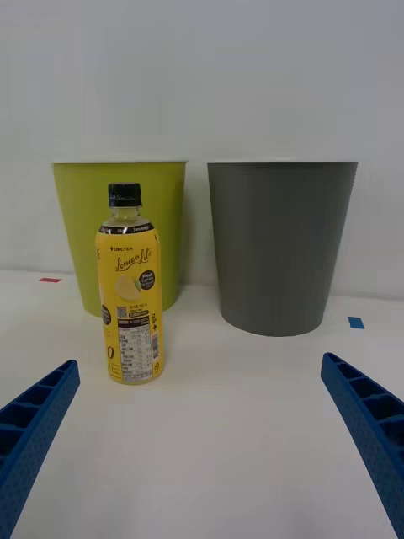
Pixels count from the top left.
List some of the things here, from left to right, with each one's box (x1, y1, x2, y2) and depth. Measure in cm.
- green bin: [53, 162, 186, 316]; 42.1 cm
- yellow bottle: [96, 184, 163, 385]; 30.3 cm
- gray bin: [208, 162, 358, 336]; 39.3 cm
- blue tape piece: [348, 317, 364, 329]; 49.1 cm

